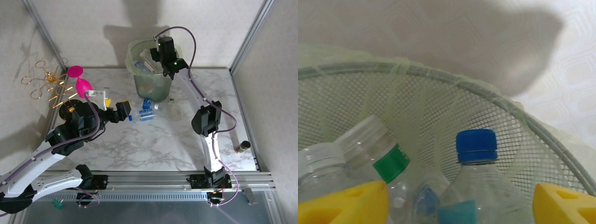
I want to know how far the blue-capped bottle near (476, 155) is from the camera.
169 mm.
Guess how far the surface at (315, 219) is from the lens.
I'd say 74 mm.
What's the depth to the surface at (374, 21)?
About 254 mm.
